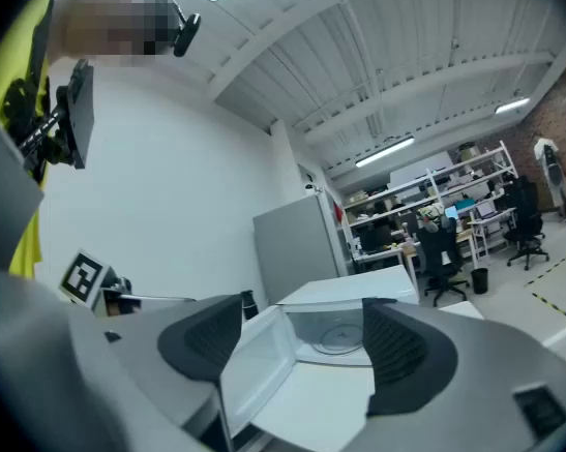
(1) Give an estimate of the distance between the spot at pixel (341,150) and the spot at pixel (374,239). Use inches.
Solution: The distance of the spot at pixel (341,150) from the spot at pixel (374,239) is about 79.8 inches.
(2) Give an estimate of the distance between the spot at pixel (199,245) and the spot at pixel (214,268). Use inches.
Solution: The distance of the spot at pixel (199,245) from the spot at pixel (214,268) is about 6.6 inches.
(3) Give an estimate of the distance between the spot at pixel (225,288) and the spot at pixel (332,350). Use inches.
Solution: The distance of the spot at pixel (225,288) from the spot at pixel (332,350) is about 28.0 inches.
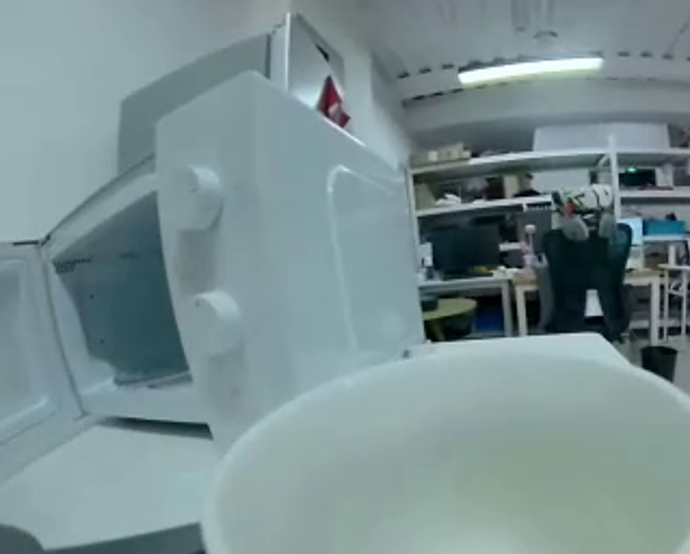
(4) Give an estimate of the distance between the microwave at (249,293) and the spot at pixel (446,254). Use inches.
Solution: The distance of the microwave at (249,293) from the spot at pixel (446,254) is about 119.8 inches.
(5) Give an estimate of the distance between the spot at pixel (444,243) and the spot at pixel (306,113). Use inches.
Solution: The distance of the spot at pixel (444,243) from the spot at pixel (306,113) is about 118.2 inches.
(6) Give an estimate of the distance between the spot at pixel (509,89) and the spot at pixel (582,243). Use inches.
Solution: The distance of the spot at pixel (509,89) from the spot at pixel (582,243) is about 108.9 inches.
